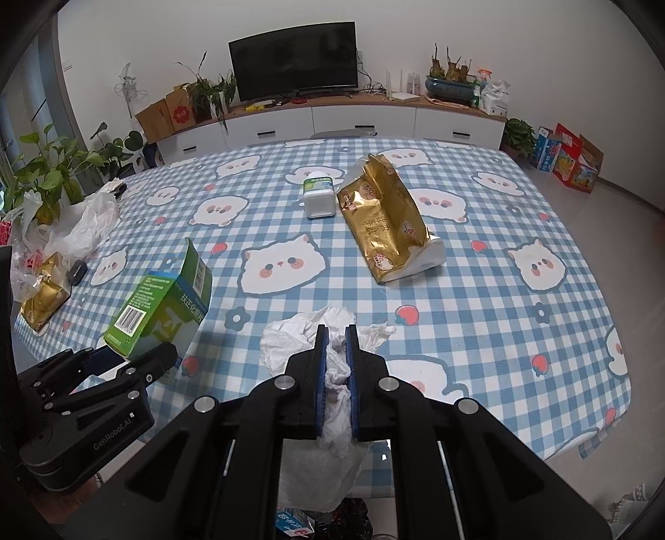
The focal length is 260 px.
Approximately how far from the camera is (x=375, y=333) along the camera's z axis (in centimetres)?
14.2

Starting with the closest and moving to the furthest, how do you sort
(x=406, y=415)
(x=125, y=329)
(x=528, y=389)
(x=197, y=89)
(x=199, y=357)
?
(x=406, y=415)
(x=125, y=329)
(x=528, y=389)
(x=199, y=357)
(x=197, y=89)

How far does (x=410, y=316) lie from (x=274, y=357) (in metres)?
0.164

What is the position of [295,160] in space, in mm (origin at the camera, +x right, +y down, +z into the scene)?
(-85, -217, 466)

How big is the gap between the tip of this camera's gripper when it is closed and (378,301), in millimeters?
132

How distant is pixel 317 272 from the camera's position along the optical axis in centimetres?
28.4

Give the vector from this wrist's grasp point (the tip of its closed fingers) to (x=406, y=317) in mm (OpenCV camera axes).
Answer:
(64, 9, 113)

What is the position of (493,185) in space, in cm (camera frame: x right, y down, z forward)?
(28.1, -15.5, 38.8)

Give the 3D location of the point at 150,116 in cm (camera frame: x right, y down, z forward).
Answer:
(-120.8, -98.8, 107.4)

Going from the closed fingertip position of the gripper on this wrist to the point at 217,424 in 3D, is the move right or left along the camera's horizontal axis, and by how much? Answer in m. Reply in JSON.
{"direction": "left", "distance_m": 0.037}

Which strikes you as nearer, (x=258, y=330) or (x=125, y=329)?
(x=125, y=329)

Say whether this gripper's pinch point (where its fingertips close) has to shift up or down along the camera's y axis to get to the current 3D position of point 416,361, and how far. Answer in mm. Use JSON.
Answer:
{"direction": "down", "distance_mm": 45}

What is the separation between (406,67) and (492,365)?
161.0cm

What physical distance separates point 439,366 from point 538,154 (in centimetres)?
199.4

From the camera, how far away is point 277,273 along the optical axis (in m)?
0.287

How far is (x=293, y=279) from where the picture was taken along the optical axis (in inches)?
11.00

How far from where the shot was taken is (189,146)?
1.341m

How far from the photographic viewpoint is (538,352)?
0.653 feet

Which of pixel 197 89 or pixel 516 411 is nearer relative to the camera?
pixel 516 411

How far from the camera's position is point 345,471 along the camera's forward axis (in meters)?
0.086

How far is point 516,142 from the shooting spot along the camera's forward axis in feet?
3.899

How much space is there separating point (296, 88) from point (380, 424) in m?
1.619

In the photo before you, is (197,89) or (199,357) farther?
(197,89)

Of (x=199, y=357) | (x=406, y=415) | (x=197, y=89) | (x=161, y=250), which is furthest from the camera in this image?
(x=197, y=89)

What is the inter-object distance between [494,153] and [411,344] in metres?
0.526

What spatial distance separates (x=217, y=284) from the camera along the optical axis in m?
0.281

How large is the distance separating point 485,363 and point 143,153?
6.938 feet
